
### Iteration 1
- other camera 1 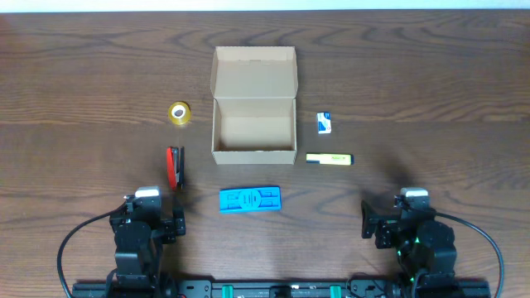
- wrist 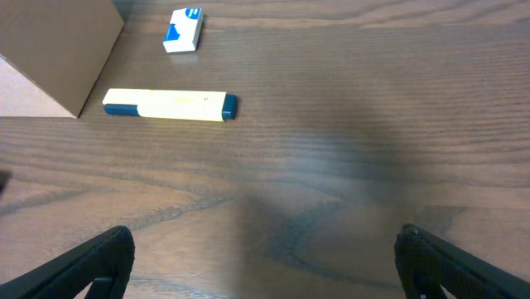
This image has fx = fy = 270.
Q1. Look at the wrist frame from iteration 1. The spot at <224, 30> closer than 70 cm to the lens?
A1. yes

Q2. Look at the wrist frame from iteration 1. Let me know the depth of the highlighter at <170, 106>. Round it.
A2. 23 cm


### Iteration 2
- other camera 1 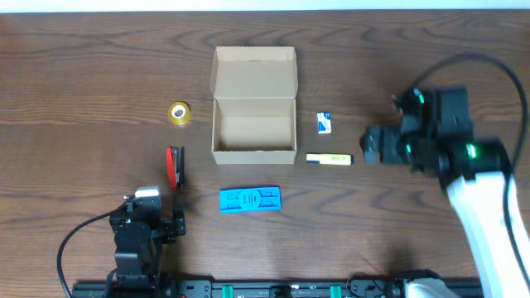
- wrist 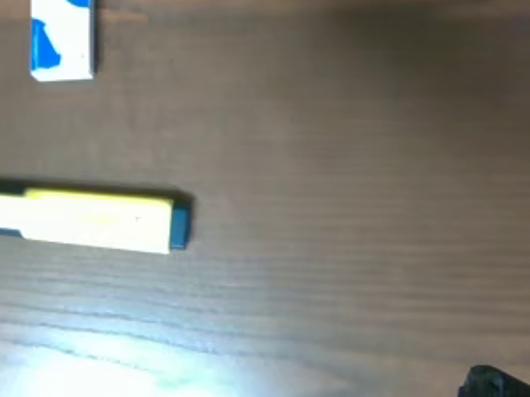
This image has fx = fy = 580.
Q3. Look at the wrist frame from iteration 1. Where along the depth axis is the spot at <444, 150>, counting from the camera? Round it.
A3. 20 cm

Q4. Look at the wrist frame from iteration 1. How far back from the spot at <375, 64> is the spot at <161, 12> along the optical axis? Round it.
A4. 7 cm

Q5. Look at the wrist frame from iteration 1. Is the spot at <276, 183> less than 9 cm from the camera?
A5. no

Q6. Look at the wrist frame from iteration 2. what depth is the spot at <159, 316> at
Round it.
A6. 28 cm

